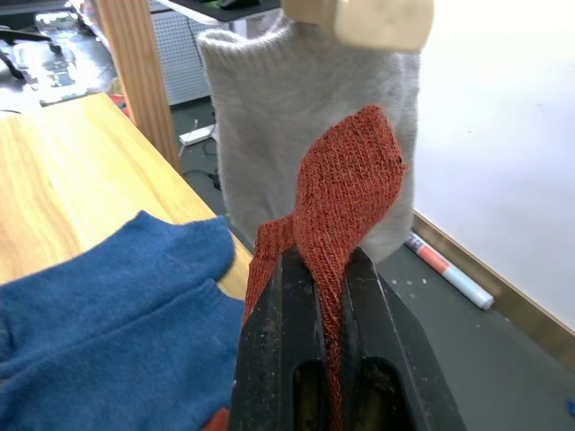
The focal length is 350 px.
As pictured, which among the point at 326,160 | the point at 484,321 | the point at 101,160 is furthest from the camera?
the point at 484,321

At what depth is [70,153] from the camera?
1.141 feet

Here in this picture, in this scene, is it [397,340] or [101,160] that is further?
[101,160]

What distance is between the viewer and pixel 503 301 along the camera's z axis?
2.988 feet

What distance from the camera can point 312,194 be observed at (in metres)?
0.080

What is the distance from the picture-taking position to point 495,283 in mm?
912

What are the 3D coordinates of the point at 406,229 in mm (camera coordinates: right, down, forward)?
(49, 6, 147)

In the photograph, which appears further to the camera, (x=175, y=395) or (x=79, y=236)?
(x=79, y=236)

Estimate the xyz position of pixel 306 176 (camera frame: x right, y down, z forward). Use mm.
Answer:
(4, -9, 83)

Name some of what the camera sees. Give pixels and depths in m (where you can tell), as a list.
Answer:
- light grey sock [296, 118]
- rust-red sock [346, 180]: 0.078 m

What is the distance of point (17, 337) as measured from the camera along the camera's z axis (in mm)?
200

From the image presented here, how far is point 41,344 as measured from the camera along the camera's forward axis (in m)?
0.199

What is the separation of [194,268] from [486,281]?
0.922 m

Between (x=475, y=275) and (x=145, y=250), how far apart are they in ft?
3.088

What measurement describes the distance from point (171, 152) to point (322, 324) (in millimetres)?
409

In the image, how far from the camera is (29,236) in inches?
10.65

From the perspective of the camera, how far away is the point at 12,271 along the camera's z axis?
0.246 meters

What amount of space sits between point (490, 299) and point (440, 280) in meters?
0.132
